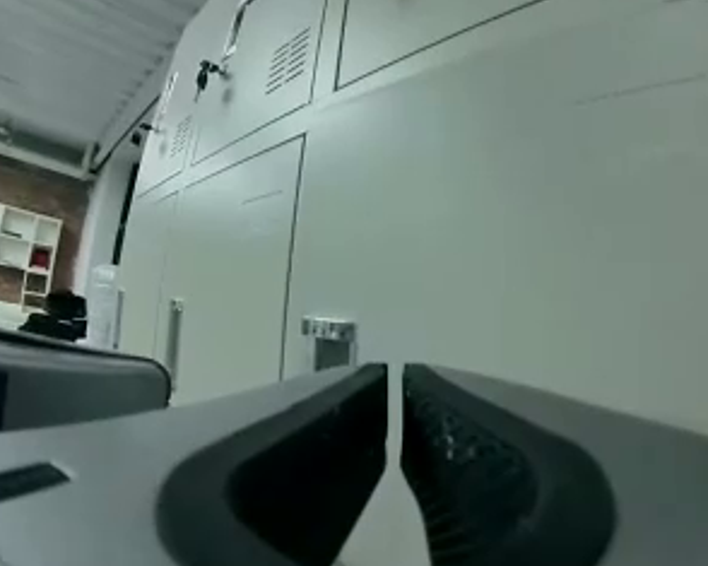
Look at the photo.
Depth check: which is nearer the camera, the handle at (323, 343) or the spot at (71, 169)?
The handle at (323, 343)
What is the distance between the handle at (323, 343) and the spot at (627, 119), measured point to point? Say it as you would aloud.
Twenty-one centimetres
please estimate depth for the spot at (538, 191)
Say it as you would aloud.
Fifteen centimetres
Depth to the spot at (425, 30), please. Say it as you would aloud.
Twenty centimetres
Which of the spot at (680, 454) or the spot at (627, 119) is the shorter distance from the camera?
The spot at (680, 454)
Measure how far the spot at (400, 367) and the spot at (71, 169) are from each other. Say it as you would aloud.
Four hundred sixty-six centimetres
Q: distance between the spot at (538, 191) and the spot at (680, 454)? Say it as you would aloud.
Thirteen centimetres
